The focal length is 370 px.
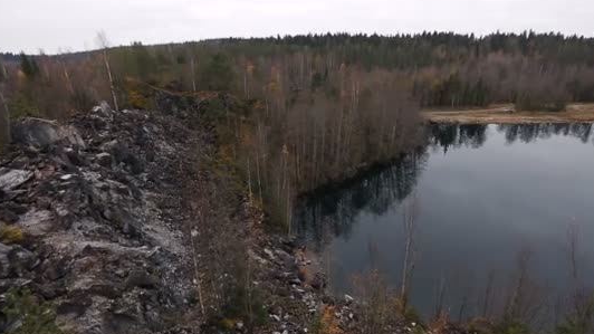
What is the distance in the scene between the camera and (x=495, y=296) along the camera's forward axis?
27206 millimetres

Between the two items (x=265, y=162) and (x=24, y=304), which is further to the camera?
(x=265, y=162)

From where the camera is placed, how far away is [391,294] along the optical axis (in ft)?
76.6

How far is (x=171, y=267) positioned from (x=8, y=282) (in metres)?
8.34

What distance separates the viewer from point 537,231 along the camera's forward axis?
1488 inches

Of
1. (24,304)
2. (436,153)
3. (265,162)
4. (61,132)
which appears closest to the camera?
(24,304)

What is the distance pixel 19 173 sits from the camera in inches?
1023

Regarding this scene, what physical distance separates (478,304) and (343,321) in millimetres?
11506

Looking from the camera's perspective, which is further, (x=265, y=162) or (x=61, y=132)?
(x=265, y=162)

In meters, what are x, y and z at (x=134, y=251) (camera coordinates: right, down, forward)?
(-9.95, 5.22, 22.69)

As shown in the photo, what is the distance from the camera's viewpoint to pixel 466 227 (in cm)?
3965

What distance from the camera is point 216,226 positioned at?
72.1ft

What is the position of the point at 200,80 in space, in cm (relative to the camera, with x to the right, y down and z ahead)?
(-1664, -1485, 6418)

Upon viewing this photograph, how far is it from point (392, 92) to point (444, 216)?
84.9 ft

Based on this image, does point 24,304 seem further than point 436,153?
No

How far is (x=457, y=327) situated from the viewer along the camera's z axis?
23.0 m

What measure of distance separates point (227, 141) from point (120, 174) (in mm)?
18870

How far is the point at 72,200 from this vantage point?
80.7 ft

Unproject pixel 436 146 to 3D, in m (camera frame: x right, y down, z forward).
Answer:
(28.61, -4.12, 74.57)

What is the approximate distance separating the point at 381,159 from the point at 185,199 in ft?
118

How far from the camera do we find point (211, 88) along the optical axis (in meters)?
63.4

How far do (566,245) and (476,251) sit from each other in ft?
28.8

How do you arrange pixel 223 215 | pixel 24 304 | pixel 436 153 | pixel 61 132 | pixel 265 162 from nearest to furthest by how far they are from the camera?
pixel 24 304, pixel 223 215, pixel 61 132, pixel 265 162, pixel 436 153
